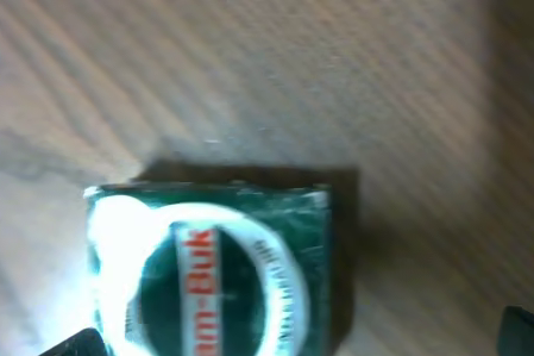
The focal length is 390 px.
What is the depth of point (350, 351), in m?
0.123
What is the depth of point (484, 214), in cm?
11.2
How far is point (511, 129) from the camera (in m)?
0.109
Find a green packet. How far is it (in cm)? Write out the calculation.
Pixel: (211, 251)
Opposite edges: (95, 299), (327, 305)
Size in the image = √((327 - 95)² + (305 - 299)²) = 232 px
True size ≈ 6.1 cm
Distance = focal length × true size / size in the image = 390 × 6.1 / 232 = 10.3 cm
